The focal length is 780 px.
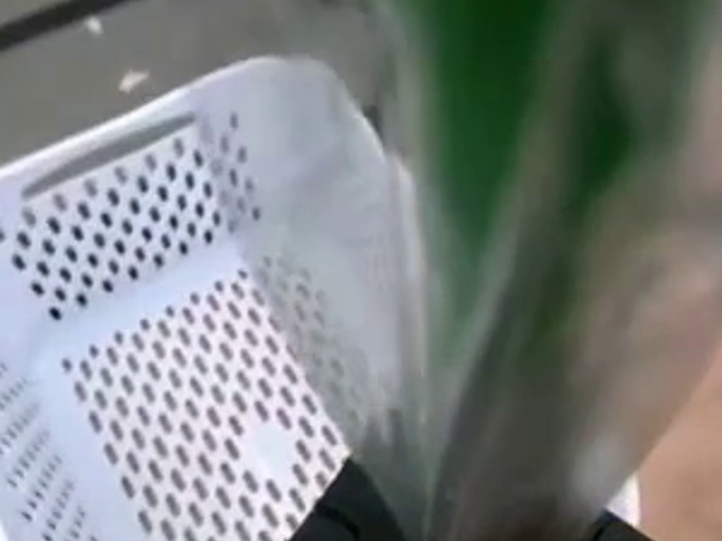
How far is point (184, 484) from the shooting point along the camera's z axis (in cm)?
28.0

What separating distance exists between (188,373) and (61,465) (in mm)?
56

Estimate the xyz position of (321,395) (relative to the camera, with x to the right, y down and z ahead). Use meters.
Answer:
(-0.015, 0.047, 0.288)

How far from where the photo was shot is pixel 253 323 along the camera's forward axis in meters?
0.308

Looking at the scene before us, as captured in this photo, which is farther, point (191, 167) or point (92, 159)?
point (191, 167)

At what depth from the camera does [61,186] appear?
0.841 feet

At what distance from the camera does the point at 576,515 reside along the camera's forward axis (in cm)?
7.3

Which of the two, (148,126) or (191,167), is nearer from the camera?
(148,126)

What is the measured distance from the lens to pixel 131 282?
0.308 m

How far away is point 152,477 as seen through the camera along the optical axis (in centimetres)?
27.9

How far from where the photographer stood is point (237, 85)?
268mm

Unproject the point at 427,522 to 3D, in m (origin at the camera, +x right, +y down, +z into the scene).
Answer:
(0.006, 0.024, 0.073)

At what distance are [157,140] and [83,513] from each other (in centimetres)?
13.0

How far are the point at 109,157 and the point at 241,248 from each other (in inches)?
3.13

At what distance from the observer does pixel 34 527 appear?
21.0 cm

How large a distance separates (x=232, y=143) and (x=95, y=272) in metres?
0.072

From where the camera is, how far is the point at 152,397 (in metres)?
0.296

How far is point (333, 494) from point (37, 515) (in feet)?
0.566

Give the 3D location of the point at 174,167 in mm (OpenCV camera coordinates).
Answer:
(-66, -36, 277)
